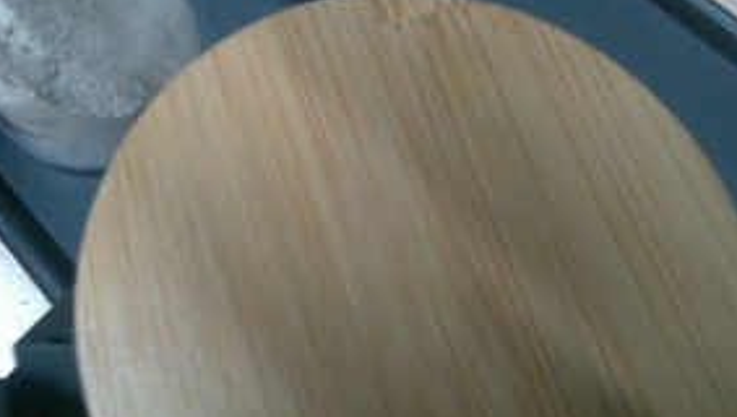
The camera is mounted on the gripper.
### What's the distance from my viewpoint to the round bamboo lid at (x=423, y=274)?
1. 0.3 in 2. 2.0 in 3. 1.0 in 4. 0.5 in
2.

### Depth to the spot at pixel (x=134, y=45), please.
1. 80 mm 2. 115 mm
2.

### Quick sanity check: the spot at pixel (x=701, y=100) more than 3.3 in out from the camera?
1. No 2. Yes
2.

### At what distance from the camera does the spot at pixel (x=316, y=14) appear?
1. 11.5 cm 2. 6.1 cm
2.

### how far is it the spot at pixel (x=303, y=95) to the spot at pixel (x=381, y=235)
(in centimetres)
1.7 cm

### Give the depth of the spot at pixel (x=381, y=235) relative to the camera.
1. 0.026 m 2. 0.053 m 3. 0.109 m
2.

